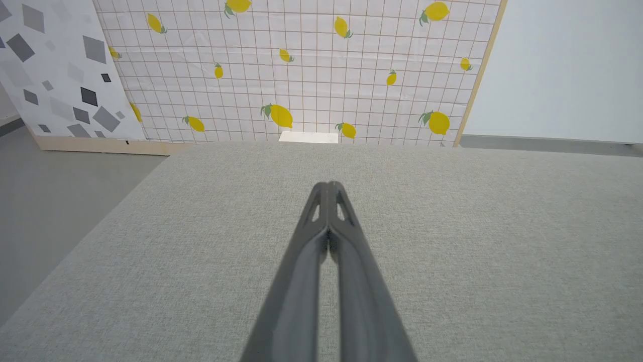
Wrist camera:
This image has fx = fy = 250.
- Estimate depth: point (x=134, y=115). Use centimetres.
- 88.9 cm
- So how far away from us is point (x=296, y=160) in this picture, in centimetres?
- 37.1 cm
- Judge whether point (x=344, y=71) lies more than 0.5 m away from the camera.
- yep
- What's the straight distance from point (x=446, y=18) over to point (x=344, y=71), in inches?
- 12.4 in
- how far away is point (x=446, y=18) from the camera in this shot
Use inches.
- 26.8 in
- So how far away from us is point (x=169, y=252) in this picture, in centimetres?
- 23.9 cm
